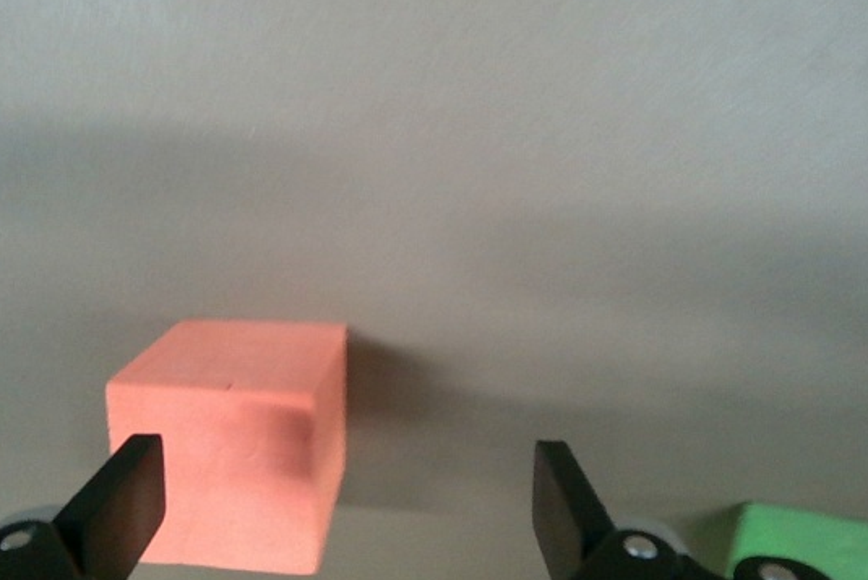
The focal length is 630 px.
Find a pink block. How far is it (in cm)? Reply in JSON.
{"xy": [242, 397], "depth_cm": 17.6}
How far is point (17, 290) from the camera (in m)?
0.237
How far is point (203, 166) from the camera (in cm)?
22.2
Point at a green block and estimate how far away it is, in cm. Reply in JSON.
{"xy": [859, 554], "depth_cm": 22.2}
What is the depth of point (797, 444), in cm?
22.6
